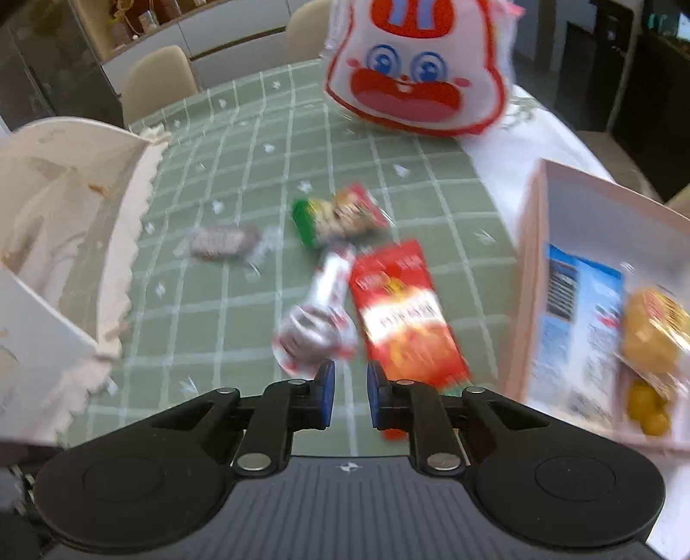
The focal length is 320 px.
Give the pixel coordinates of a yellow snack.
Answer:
(651, 336)

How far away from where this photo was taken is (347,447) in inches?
7.35

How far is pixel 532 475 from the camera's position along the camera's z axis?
0.047 m

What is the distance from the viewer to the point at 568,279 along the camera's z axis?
0.669 feet

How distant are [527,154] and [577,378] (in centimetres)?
25.5

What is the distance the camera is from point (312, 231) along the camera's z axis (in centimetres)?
25.5

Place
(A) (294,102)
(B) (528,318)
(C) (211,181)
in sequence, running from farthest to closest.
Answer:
(A) (294,102)
(C) (211,181)
(B) (528,318)

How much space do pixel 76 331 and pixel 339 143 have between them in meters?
0.354

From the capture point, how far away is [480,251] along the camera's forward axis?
244mm

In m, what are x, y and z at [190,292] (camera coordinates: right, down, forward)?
(-0.144, 0.001, 0.269)

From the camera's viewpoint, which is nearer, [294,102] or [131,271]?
[131,271]

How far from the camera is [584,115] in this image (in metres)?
1.433

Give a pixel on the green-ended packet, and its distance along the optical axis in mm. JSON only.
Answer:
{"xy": [337, 218], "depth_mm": 257}

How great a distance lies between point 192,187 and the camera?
355mm

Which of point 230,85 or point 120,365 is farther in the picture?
point 230,85

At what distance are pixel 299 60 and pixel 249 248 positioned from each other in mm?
763

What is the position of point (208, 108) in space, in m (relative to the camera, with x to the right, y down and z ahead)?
(-0.246, -0.320, 0.461)

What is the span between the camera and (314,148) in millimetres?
349

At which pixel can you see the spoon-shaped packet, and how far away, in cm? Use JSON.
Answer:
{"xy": [315, 328], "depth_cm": 23.1}

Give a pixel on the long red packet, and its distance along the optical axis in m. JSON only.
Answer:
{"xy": [406, 315], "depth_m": 0.218}

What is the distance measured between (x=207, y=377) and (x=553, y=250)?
0.962ft

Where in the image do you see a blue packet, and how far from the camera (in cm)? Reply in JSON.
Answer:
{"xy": [578, 310], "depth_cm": 19.0}

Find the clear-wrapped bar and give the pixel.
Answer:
[220,244]
